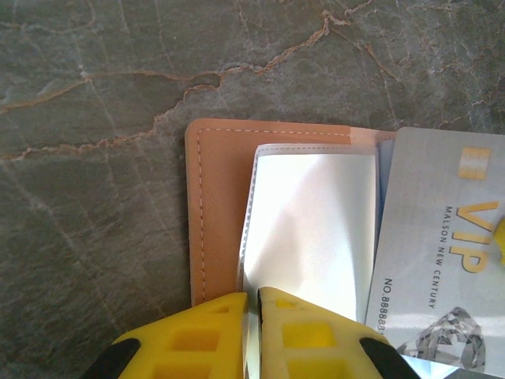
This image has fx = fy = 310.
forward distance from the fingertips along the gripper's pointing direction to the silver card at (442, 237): 2.6 centimetres.
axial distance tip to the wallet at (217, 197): 1.3 centimetres.
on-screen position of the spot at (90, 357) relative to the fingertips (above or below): Below.
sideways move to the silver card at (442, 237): Right: 6.9 centimetres.
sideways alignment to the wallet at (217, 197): Left: 1.1 centimetres.
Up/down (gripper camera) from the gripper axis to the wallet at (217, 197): Up.
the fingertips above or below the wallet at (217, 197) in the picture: Below.
